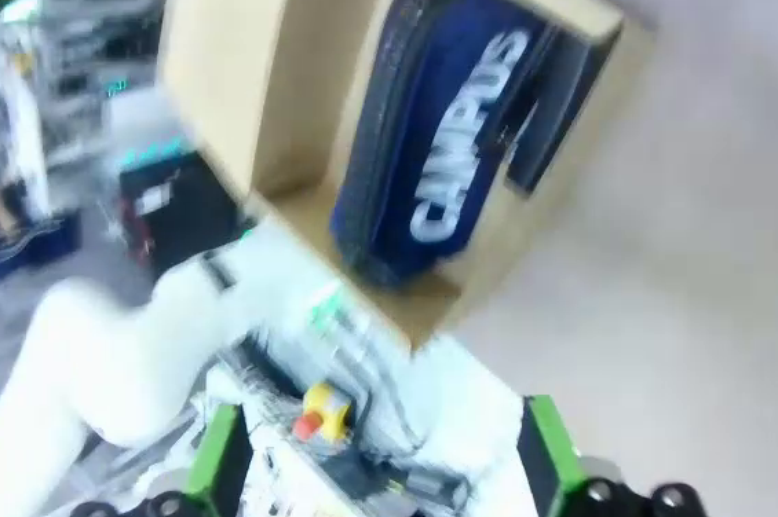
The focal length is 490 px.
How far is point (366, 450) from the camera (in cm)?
84.5
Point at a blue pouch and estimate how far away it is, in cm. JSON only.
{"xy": [459, 57], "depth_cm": 22.9}
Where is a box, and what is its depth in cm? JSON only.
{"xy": [271, 25], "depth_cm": 28.7}
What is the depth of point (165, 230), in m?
2.04
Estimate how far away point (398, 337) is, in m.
0.33
